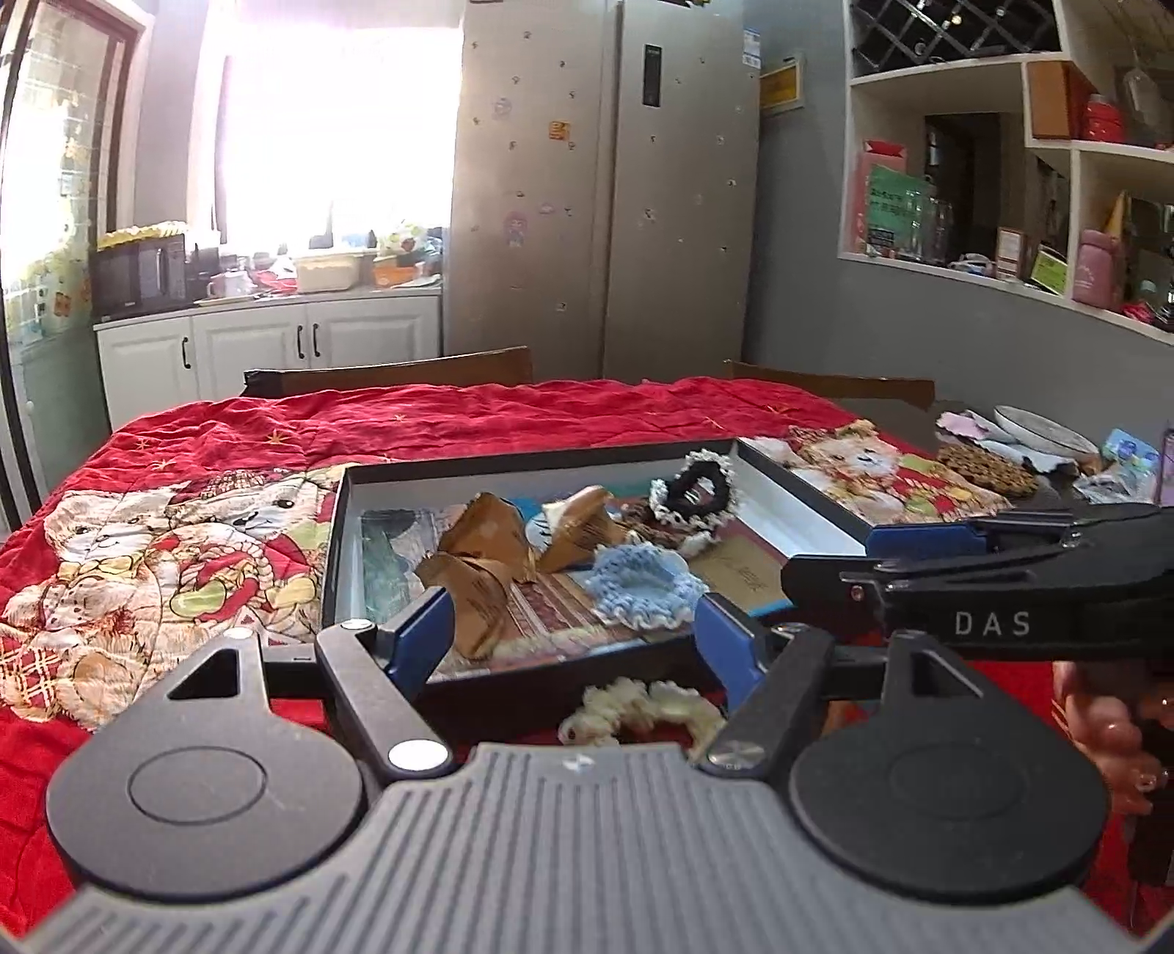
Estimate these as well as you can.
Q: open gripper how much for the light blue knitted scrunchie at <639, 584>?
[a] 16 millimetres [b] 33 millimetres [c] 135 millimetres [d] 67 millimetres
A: d
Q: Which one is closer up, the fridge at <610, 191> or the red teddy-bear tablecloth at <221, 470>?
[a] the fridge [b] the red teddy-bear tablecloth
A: b
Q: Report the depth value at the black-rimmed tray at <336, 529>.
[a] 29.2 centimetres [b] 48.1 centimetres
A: a
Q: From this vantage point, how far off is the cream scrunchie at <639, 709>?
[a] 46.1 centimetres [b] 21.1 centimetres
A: b
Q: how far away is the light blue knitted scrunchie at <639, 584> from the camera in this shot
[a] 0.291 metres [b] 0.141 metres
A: a
